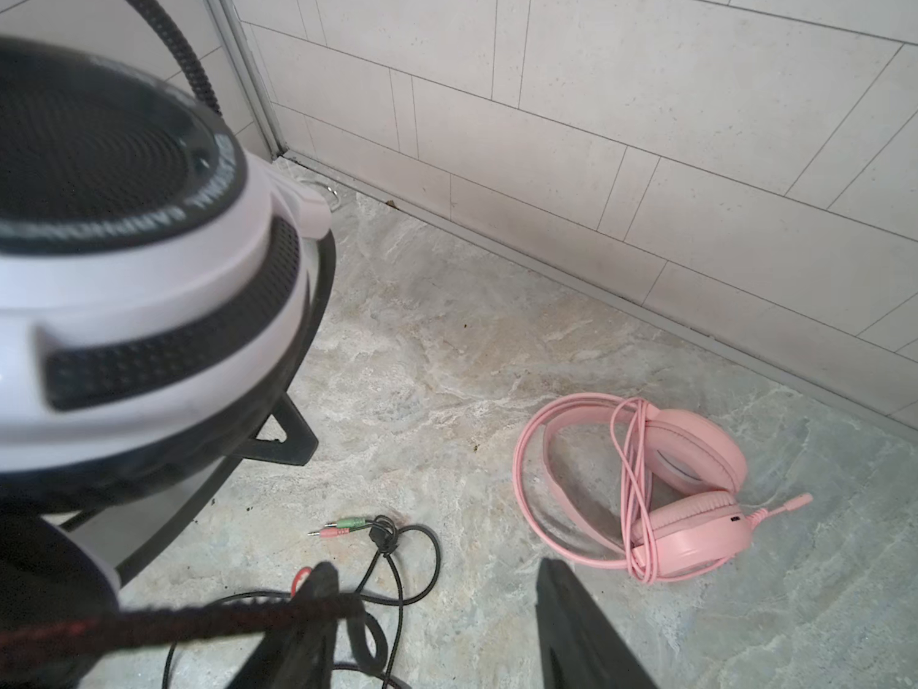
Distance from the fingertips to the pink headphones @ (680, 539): 36.8 cm.
